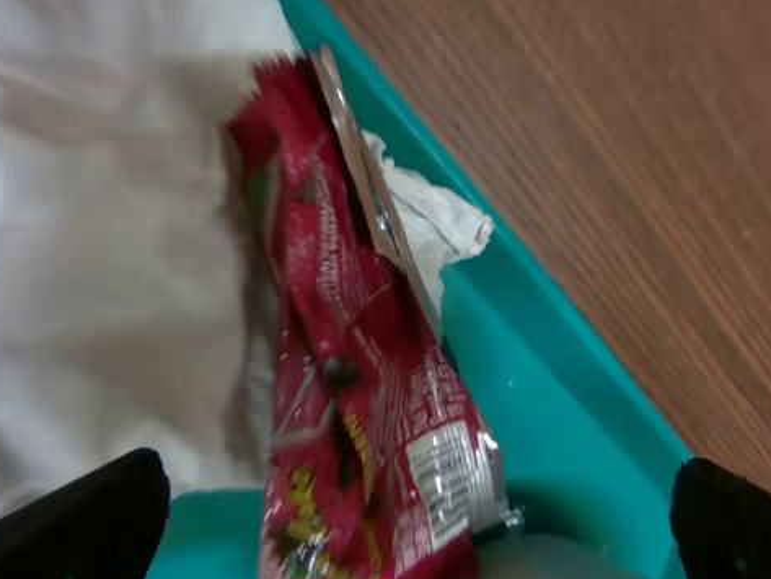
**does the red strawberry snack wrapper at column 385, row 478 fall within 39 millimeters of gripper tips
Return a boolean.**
true

